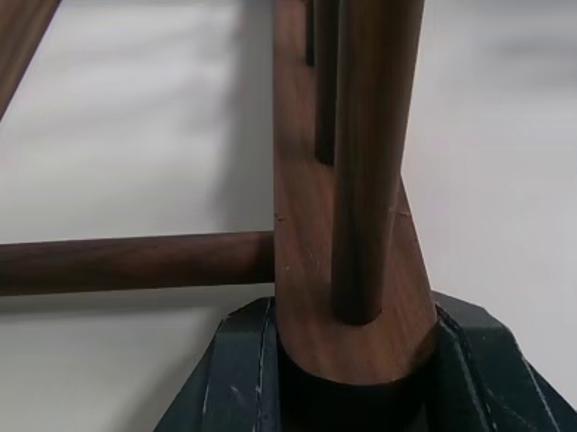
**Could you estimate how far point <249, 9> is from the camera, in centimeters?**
20.3

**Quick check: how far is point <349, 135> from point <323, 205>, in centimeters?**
3.5

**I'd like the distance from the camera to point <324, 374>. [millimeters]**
77

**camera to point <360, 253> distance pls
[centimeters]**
7.6

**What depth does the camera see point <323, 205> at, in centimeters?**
10.1

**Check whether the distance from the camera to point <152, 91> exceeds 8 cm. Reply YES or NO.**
YES.

